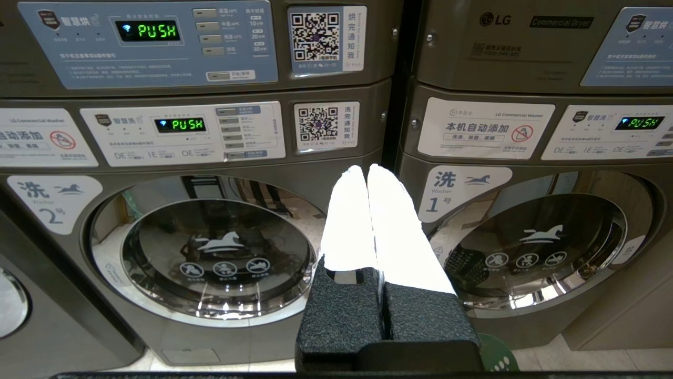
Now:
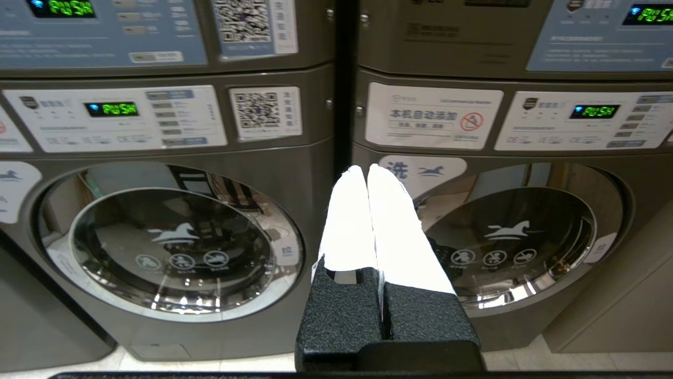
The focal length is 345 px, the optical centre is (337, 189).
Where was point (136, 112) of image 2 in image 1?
[203, 128]
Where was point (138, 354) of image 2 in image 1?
[168, 359]
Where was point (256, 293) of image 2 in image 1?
[295, 297]
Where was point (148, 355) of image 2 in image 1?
[177, 359]
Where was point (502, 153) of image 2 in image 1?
[548, 162]
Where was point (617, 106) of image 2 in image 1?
[661, 118]
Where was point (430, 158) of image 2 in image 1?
[478, 167]
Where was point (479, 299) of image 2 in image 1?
[511, 298]
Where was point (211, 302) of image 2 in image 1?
[252, 307]
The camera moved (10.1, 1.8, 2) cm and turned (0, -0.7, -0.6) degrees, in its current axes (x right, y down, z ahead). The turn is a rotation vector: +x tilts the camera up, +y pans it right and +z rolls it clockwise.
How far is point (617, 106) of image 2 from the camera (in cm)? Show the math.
In image 1: (661, 118)
Lens distortion: small
Corrected for the turn = (661, 118) rotated by (0, 0.7, 0.6) degrees = (670, 121)
Parallax in x = 670 - 617 = 53 px
Pixels from centre = 670 - 337 = 333 px
Depth = (focal length * move right - pixels from centre * move ahead) / parallax = (345 * 10.1 - 333 * 2) / 53 = (3484.5 - 666) / 53 = 2818.5 / 53 = 53.2 cm
